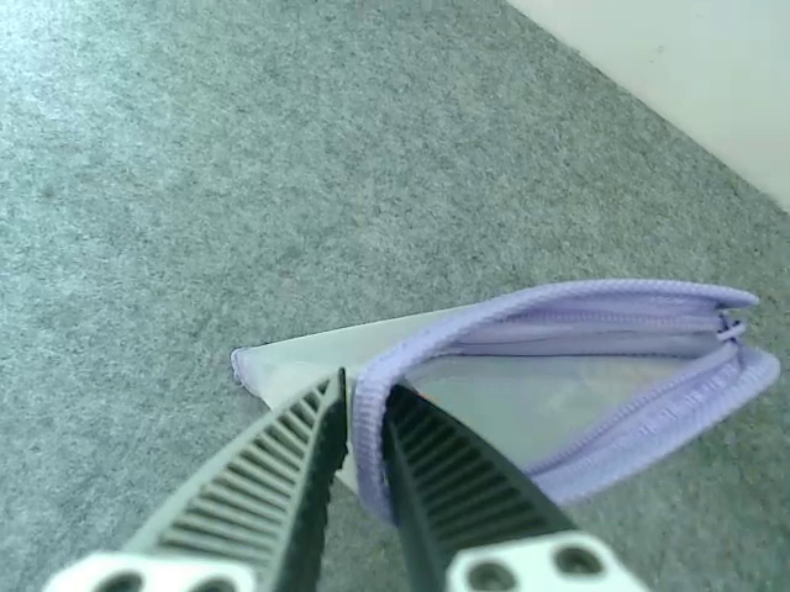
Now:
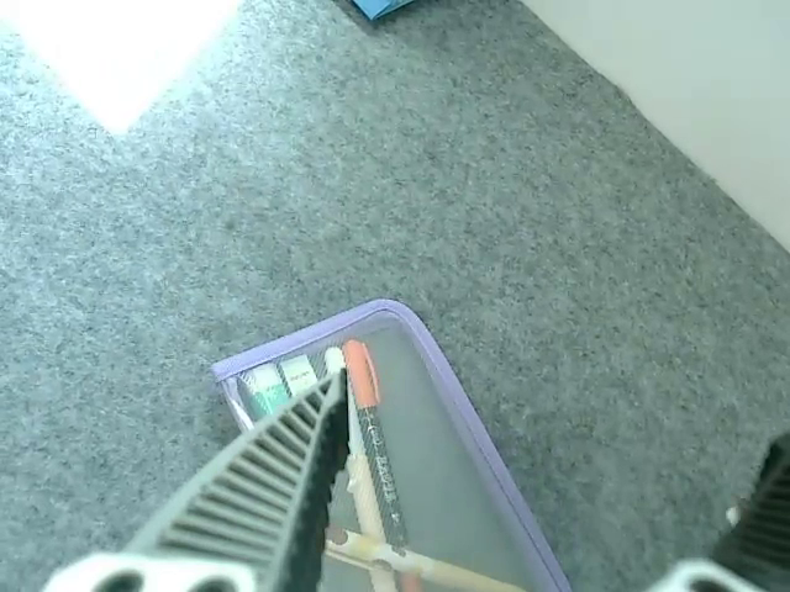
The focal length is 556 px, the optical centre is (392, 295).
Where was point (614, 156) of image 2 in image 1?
[473, 42]
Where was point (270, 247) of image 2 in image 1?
[104, 209]
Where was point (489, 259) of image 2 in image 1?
[358, 177]
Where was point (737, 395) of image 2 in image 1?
[626, 265]
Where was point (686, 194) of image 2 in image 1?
[552, 71]
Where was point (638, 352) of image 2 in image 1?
[527, 243]
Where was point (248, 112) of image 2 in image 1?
[42, 56]
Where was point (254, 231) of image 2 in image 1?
[80, 194]
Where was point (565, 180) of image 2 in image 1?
[426, 77]
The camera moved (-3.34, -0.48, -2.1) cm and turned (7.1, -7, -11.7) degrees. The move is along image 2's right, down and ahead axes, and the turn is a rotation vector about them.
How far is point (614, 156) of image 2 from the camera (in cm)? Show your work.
Match in image 1: (473, 42)
Lens distortion: small
With the camera's turn undone = (473, 42) rotated by (-7.1, 7, 11.7) degrees = (581, 142)
Shift in x = 581 − 614 = -33 px
Pixels from centre = 581 − 392 = 189 px
Depth = (focal length × move right − pixels from centre × move ahead) / shift = (556 × (-3.34) − 189 × (-2.1)) / (-33) = (-1857.04 − (-396.9)) / (-33) = -1460.14 / (-33) = 44.2 cm
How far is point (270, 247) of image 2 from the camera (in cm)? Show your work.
Match in image 1: (104, 209)
Lens distortion: small
With the camera's turn undone = (104, 209) rotated by (-7.1, 7, 11.7) degrees = (204, 235)
Shift in x = 204 − 270 = -66 px
Pixels from centre = 204 − 392 = -188 px
Depth = (focal length × move right − pixels from centre × move ahead) / shift = (556 × (-3.34) − (-188) × (-2.1)) / (-66) = (-1857.04 − 394.8) / (-66) = -2251.84 / (-66) = 34.1 cm
